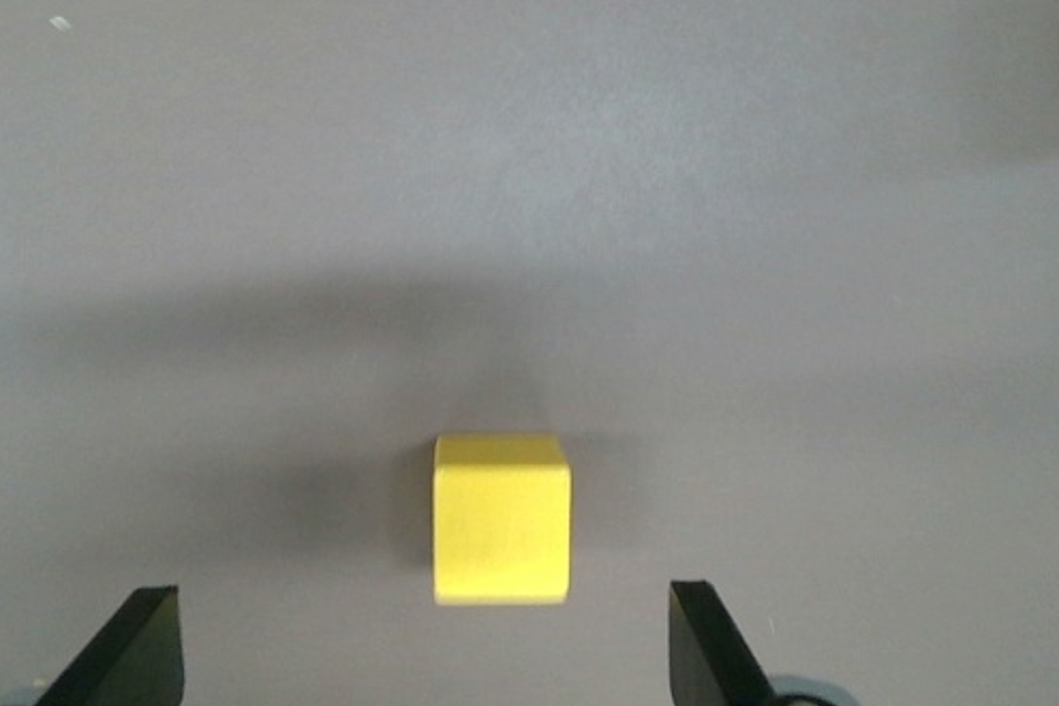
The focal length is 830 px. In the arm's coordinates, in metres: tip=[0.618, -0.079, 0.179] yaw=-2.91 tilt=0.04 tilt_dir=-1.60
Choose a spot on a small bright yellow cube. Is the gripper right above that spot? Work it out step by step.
Small bright yellow cube: pixel (501, 484)
Spot straight below the gripper: (445, 407)
Gap right in the image ≈ 0.020 m
Gap up in the image ≈ -0.018 m
Image right, in the arm's axes = (cos(yaw), sin(yaw)) = (cos(-2.91), sin(-2.91)) = (-0.973, -0.230)
Image up, in the arm's axes = (-sin(yaw), cos(yaw)) = (0.230, -0.973)
Move = gap right × image right + gap up × image up = 0.020 × (-0.973, -0.230) + (-0.018) × (0.230, -0.973) = (-0.024, 0.013) m
Goal = tip + move = (0.618, -0.079) + (-0.024, 0.013) = (0.594, -0.066) m
Distance to move = √((-0.024)² + 0.013²) = 0.027 m
Lined up (within 0.02 m)? 0.027 ≥ 0.02, so no
